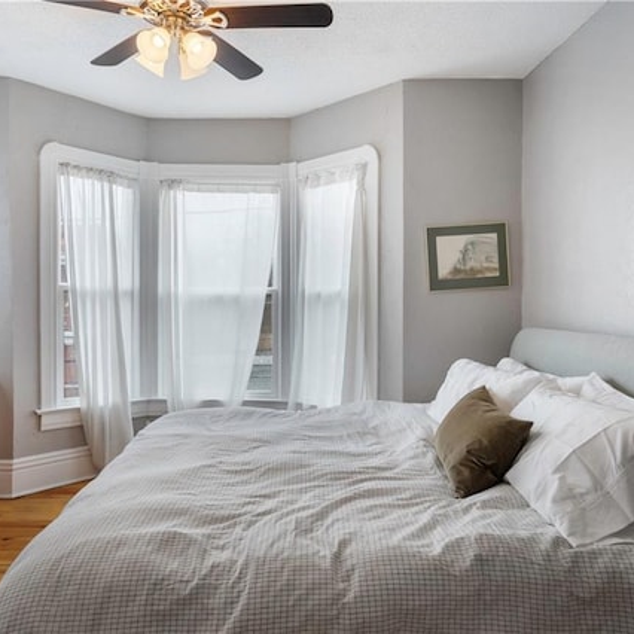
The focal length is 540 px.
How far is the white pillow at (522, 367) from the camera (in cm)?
215.0
